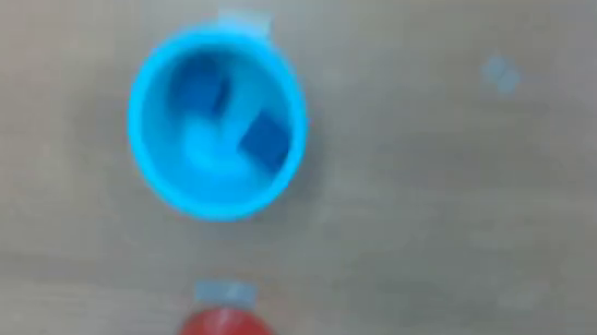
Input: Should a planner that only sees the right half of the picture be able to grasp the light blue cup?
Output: no
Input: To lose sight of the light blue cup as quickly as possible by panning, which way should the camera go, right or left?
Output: right
